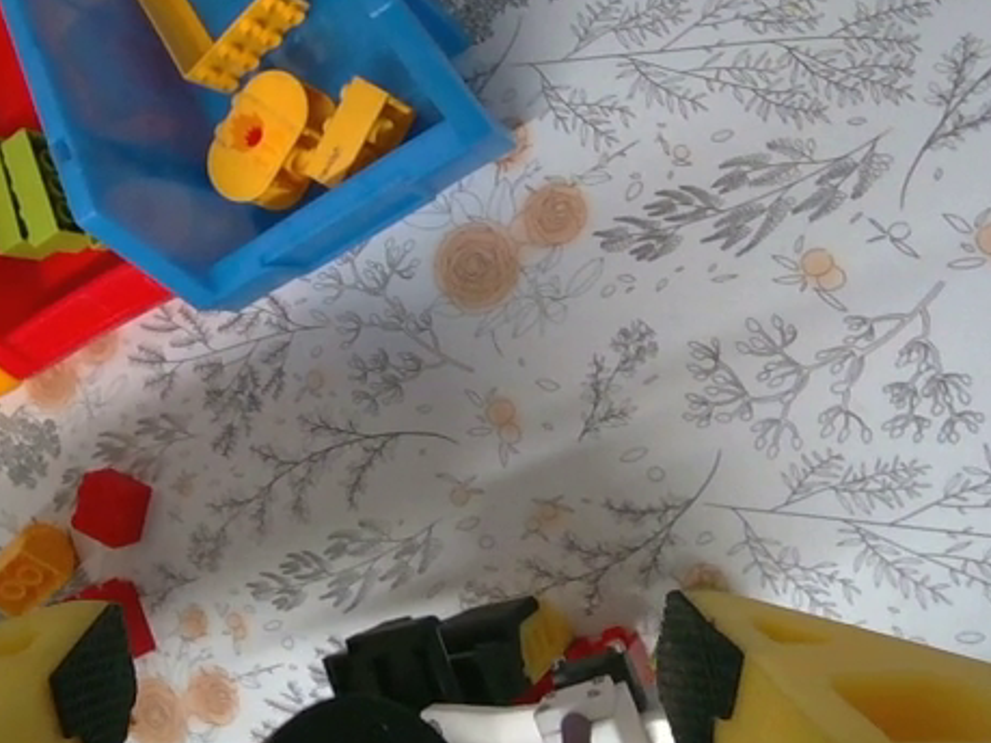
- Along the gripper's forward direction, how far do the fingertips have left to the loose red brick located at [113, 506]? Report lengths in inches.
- 11.3 inches.
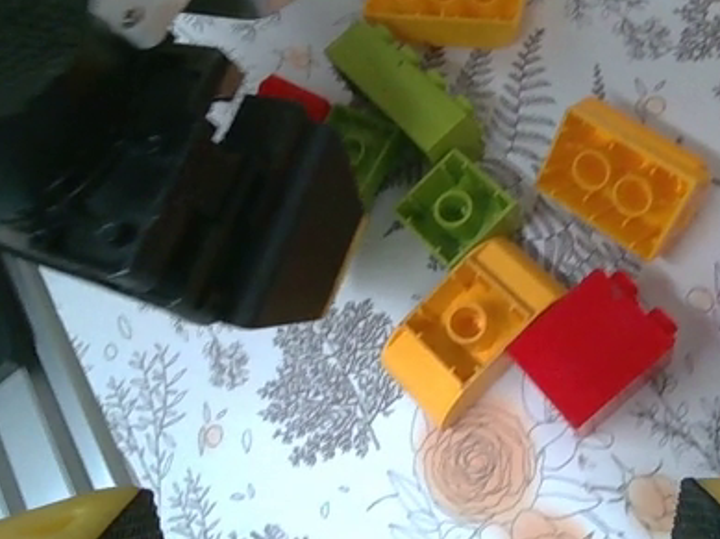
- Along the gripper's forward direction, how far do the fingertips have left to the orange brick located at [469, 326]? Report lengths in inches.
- 5.2 inches.
